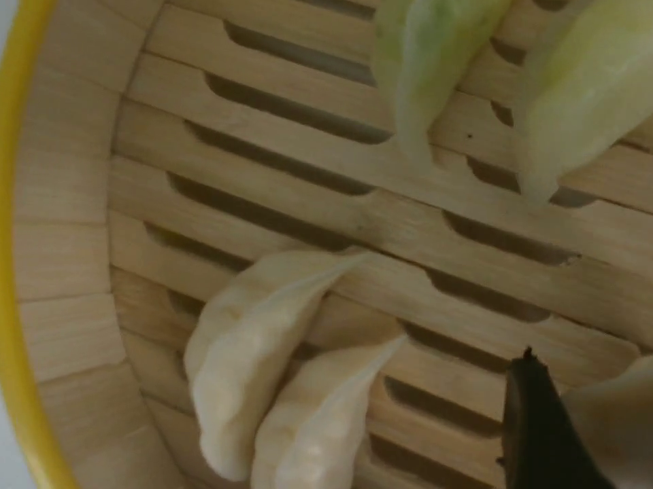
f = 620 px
Q: What's the camera's distance to the cream-white dumpling near (650, 420)?
A: approx. 4.1 inches
Q: What is the distance between the camera and the surface at (120, 67)?
A: approx. 6.7 inches
Q: From where the camera stands, is the surface at (192, 163) or the surface at (464, 211) closer?
A: the surface at (464, 211)
Q: Along the viewing direction, how far away is the surface at (328, 274)?
A: approx. 6.0 inches
Q: I'm wondering how far the surface at (120, 67) is from the cream-white dumpling near (650, 420).
A: approx. 6.0 inches
